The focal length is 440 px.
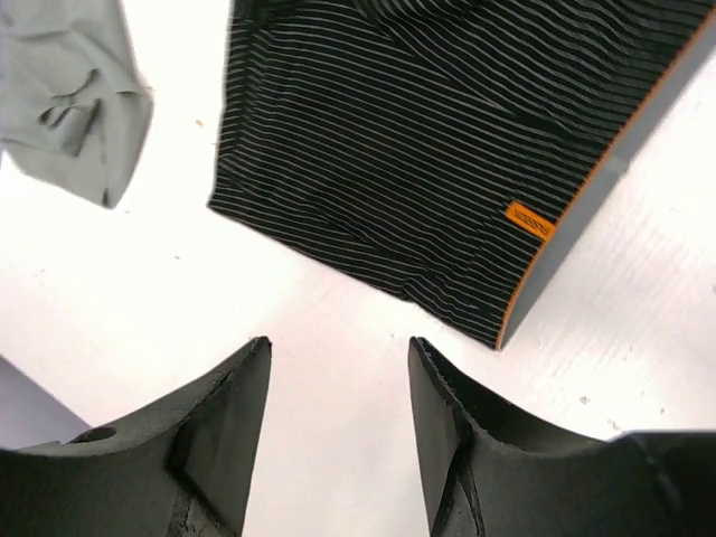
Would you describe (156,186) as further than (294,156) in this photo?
Yes

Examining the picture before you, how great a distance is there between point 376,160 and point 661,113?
15.7 cm

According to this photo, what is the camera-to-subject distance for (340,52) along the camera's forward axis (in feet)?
0.907

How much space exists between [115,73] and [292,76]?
147mm

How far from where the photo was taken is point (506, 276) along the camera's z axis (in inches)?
9.95

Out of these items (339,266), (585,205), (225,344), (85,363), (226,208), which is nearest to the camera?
(585,205)

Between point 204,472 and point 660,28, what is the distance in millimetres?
274

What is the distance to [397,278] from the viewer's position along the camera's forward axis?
0.278m

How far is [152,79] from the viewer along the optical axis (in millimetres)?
334

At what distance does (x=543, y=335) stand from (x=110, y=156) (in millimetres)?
357

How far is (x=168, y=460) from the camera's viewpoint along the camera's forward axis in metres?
0.067

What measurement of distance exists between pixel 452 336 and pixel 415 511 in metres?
0.132

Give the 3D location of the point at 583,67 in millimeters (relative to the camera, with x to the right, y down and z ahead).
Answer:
(116, -109, 230)

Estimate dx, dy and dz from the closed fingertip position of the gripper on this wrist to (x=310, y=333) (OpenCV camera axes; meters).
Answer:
(-0.032, 0.020, 0.168)

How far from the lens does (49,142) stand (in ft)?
1.193

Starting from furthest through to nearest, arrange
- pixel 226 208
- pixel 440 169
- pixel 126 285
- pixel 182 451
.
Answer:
1. pixel 126 285
2. pixel 226 208
3. pixel 440 169
4. pixel 182 451

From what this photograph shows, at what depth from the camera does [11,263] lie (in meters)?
0.421

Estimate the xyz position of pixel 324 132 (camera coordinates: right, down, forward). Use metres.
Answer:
(-0.027, -0.093, 0.289)

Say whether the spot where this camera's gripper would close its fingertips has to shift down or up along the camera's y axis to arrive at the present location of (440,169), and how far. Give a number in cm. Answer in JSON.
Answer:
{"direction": "up", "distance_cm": 8.7}

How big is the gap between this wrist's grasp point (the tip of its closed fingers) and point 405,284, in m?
0.135

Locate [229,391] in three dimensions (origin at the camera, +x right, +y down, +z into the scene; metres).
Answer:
(-0.030, 0.027, 0.097)

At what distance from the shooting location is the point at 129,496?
55 mm

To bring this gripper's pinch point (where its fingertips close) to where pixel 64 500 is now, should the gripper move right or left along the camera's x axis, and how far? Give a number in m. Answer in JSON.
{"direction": "left", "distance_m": 0.025}

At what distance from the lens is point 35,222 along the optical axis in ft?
1.317

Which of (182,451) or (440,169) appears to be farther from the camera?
(440,169)

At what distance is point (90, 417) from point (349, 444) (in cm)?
26.8

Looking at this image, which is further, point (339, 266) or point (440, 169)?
point (339, 266)
